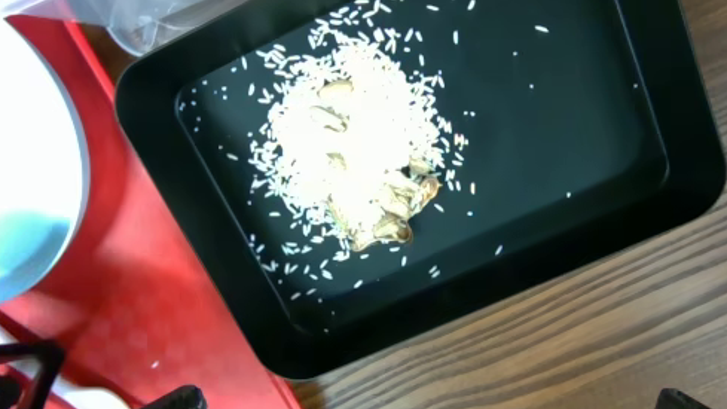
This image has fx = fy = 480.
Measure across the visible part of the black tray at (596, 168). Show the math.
Physical size ≈ 27.0 cm
Edge pixels: (183, 227), (683, 19)
Size in pixels = √((683 - 183)² + (227 - 19)²) = 542 px
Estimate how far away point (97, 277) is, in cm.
29.4
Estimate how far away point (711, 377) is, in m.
0.313
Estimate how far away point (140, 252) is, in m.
0.290
